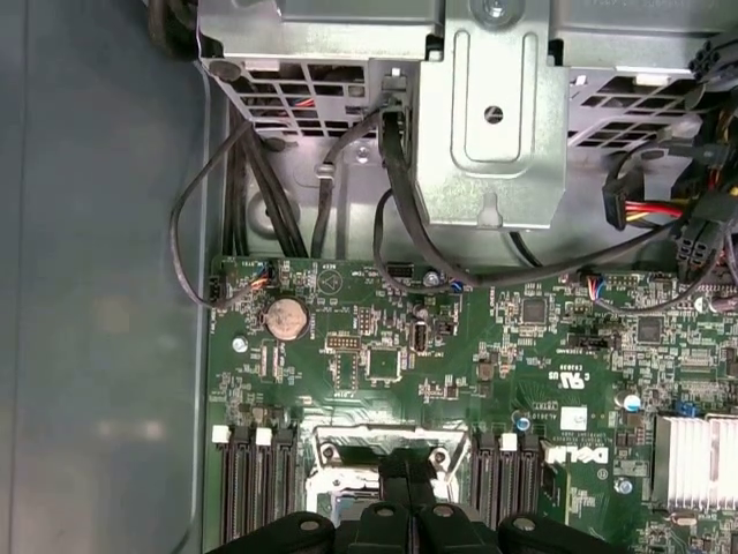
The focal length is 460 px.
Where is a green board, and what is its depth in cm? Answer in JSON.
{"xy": [477, 358], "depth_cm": 22.8}
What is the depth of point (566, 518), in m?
0.20
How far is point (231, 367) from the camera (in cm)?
23.0
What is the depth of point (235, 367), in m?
0.23
